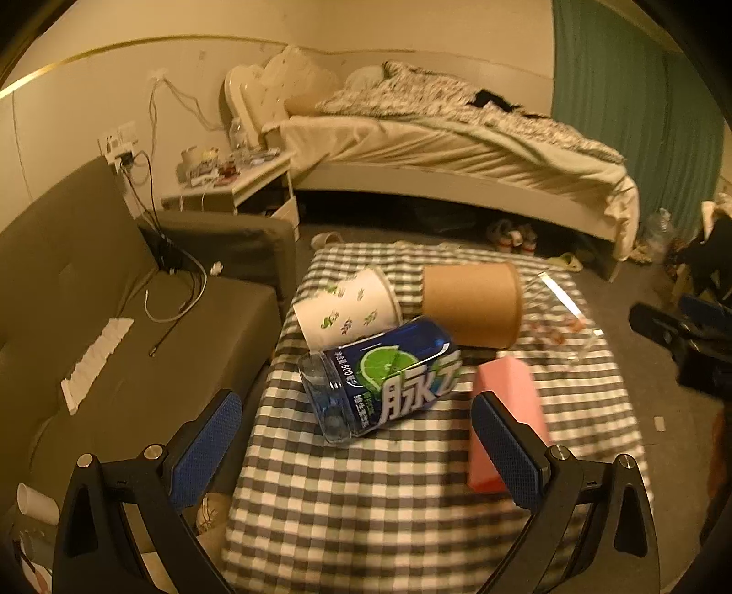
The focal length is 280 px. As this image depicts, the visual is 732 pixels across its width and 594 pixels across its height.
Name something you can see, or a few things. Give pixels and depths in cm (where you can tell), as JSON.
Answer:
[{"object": "grey sofa", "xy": [91, 320]}, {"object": "pink faceted cup", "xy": [509, 382], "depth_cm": 17.6}, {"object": "checked table", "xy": [366, 503], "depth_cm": 16.9}, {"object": "clear glass cup", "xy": [558, 320]}, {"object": "cut blue plastic bottle", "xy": [384, 384], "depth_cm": 17.5}, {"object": "brown paper cup", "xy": [471, 304], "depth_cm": 21.7}]

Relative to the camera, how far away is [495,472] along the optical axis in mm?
137

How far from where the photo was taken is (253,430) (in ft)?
0.691

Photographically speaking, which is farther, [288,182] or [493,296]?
[288,182]

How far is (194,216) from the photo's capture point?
0.680 m

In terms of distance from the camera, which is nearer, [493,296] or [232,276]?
[493,296]

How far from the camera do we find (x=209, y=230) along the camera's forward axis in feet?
2.119

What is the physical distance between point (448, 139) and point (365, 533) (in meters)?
1.270

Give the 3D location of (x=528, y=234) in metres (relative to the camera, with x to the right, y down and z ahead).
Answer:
(0.883, -0.404, 1.204)

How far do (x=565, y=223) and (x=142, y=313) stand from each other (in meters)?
1.693

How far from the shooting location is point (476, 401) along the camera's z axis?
0.344ft

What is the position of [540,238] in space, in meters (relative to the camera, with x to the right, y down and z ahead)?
(1.028, -0.419, 1.283)

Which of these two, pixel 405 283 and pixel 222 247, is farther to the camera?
pixel 222 247

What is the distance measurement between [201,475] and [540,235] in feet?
5.545

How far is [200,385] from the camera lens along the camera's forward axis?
474 millimetres

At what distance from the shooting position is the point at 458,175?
41.46 inches

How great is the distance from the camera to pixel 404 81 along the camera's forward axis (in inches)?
46.84

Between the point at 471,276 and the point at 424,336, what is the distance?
74 millimetres
